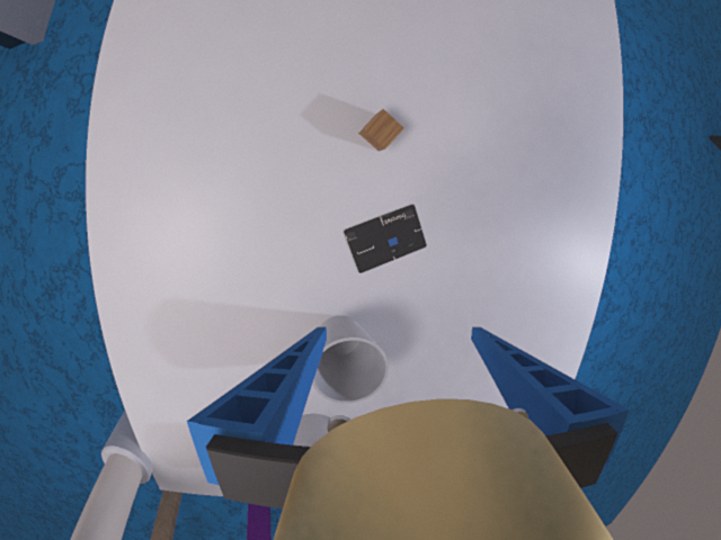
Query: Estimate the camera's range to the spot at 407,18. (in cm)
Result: It's 30.0cm away.
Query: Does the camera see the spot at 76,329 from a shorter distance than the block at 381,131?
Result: No.
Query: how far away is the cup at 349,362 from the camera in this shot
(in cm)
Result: About 37.8cm from the camera.
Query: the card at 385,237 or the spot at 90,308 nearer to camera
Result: The card at 385,237, by the look of it.
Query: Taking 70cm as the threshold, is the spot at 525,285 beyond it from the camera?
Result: No.
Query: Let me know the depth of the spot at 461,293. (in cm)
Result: Looks like 40.5cm.
